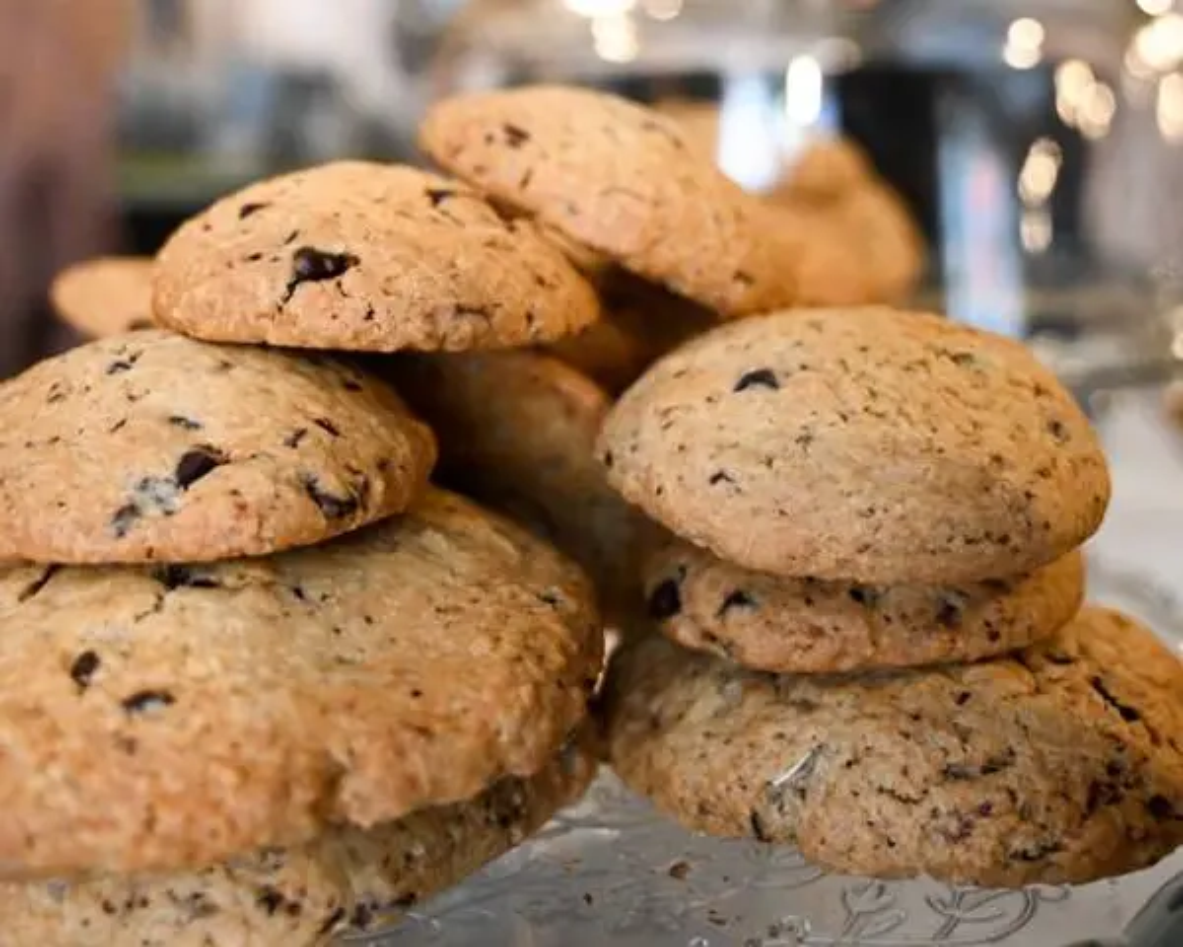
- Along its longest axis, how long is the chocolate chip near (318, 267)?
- 10 mm
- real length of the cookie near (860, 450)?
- 76 mm
